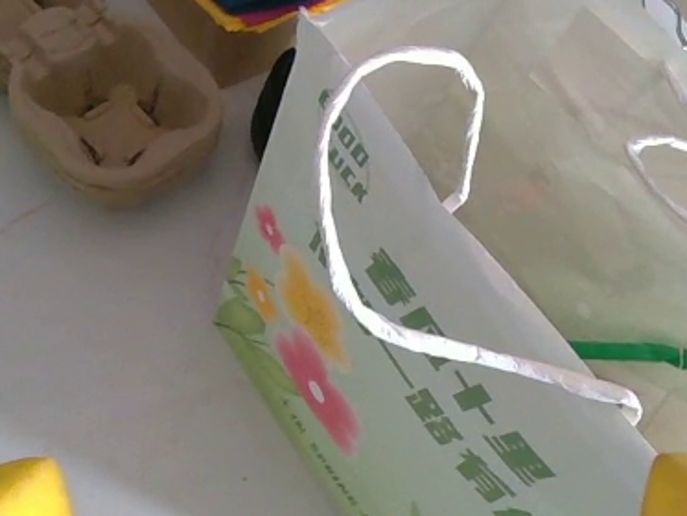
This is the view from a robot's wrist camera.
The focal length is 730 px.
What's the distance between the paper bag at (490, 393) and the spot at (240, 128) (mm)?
336

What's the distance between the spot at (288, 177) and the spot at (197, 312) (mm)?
191

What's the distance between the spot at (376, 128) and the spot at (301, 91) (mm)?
39

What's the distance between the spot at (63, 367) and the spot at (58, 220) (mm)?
92

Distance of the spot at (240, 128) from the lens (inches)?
19.8

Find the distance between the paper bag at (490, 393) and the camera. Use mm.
215

